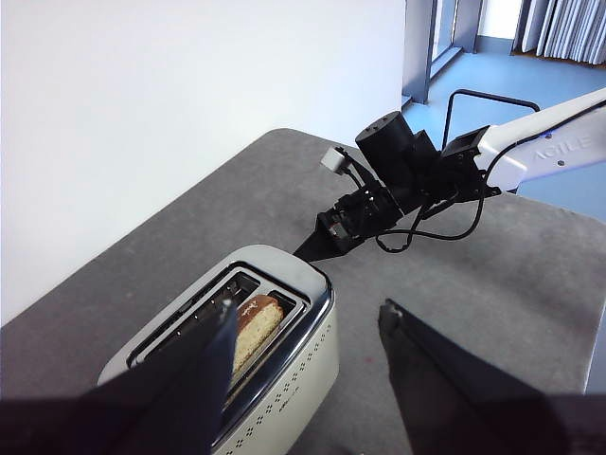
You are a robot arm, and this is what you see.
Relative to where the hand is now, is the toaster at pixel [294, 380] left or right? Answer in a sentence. The lateral correction needed for the toaster at pixel [294, 380] is to the left.
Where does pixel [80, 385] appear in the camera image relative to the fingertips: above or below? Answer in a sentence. Pixel [80, 385] appears below the fingertips in the camera image.
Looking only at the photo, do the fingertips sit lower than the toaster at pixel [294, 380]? No.
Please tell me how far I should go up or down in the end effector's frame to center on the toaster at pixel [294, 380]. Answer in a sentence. In the eye-in-hand camera, the up/down gap between the gripper's aim and the toaster at pixel [294, 380] is 23.2 cm down.
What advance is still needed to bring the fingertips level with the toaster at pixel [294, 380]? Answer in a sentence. The axial distance from the jaws to the toaster at pixel [294, 380] is 24.7 cm.
